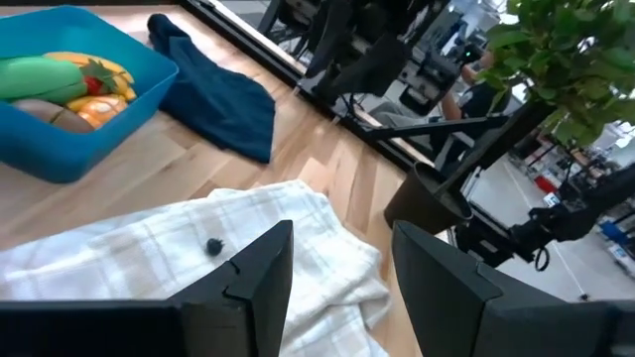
As for pixel column 587, row 286 and pixel column 569, row 19, the farther away is pixel column 587, row 286.
Seen from the camera, pixel column 232, row 70 lies further off than pixel column 48, row 150 by about 37.3 centimetres.
The picture puts pixel column 538, row 27 at a depth of 37.5 centimetres.
